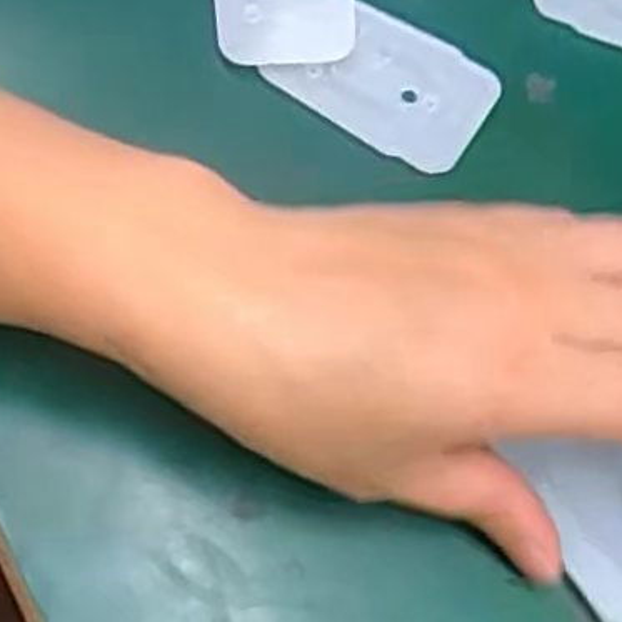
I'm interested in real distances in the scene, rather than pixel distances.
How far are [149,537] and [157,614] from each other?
0.062 ft

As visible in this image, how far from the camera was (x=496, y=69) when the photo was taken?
13.43 inches

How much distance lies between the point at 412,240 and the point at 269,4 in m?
0.122

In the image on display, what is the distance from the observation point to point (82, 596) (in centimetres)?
26.9

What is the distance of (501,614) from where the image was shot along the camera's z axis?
0.278 metres

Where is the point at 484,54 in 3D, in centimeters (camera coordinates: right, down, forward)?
(5.4, -8.1, 34.2)

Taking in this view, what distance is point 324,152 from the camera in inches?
13.08

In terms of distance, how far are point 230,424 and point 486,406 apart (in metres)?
0.057

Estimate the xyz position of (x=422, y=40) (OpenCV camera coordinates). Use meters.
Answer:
(0.035, -0.086, 0.342)

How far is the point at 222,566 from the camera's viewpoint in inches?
10.89

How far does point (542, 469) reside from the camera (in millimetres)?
284

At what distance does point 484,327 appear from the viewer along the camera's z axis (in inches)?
9.29

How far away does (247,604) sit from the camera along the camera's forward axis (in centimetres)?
27.4

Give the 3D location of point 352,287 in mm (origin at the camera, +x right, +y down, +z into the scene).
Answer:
(9, -5, 245)

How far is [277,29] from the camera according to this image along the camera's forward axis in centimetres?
33.6

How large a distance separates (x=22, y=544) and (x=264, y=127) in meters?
0.146
